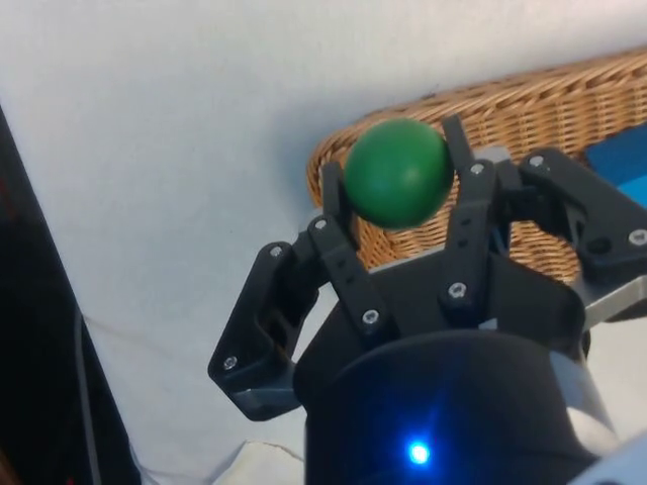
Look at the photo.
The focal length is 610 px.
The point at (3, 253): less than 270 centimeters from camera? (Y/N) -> Y.
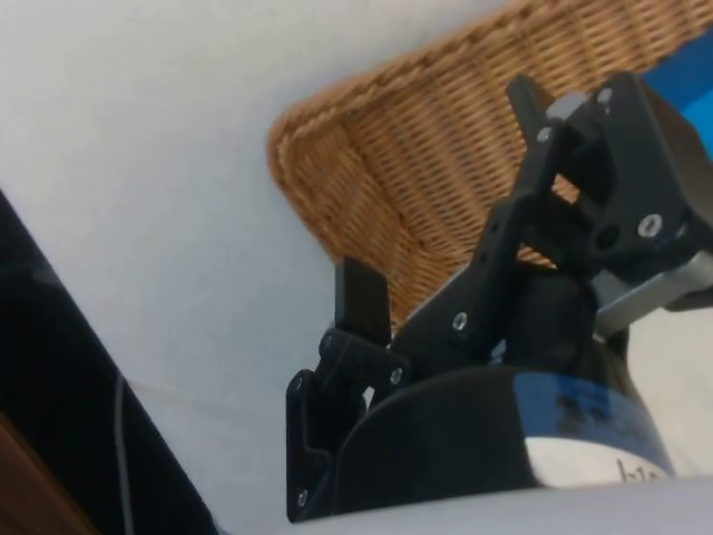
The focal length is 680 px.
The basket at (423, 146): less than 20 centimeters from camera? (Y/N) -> N.
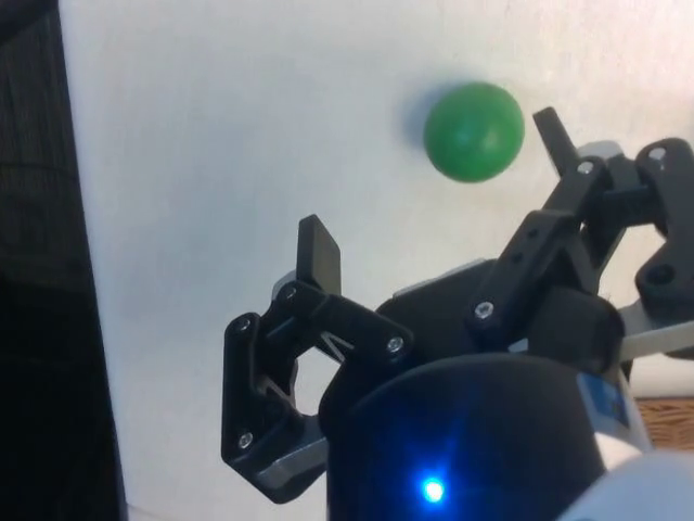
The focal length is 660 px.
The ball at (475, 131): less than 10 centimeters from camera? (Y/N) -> N.
